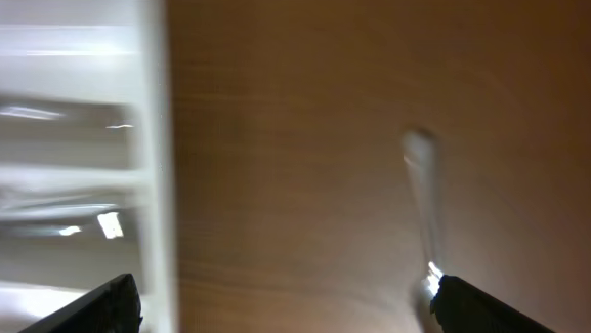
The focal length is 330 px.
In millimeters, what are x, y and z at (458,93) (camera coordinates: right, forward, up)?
(124, 257, 56)

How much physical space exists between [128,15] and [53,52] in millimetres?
107

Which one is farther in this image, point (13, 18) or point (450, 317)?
point (13, 18)

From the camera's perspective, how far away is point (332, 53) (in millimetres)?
257

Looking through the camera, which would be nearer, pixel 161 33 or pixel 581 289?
pixel 161 33

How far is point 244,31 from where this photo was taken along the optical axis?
25.7 cm

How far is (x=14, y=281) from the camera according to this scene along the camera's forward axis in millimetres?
285

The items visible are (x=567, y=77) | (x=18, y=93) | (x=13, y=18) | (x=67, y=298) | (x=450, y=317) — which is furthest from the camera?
(x=67, y=298)

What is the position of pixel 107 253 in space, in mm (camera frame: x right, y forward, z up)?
(-175, 301, -81)

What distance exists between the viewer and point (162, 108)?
0.899ft

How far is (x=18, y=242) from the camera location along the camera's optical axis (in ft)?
1.002

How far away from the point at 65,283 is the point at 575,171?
445mm

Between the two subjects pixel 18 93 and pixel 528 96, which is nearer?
pixel 528 96

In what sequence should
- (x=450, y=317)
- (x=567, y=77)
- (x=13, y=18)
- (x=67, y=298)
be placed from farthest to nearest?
(x=67, y=298) > (x=567, y=77) > (x=13, y=18) > (x=450, y=317)

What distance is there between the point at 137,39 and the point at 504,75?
263mm

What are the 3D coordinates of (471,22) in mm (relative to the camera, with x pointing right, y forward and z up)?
(129, 246, 106)

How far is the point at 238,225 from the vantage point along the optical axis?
292 millimetres

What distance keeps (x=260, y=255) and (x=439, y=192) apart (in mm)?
162

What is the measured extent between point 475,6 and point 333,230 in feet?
0.661

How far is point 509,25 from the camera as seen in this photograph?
0.245 m

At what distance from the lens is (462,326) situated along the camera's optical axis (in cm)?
8.2

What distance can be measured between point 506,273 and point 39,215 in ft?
1.381

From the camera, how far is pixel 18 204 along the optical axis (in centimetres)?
29.9
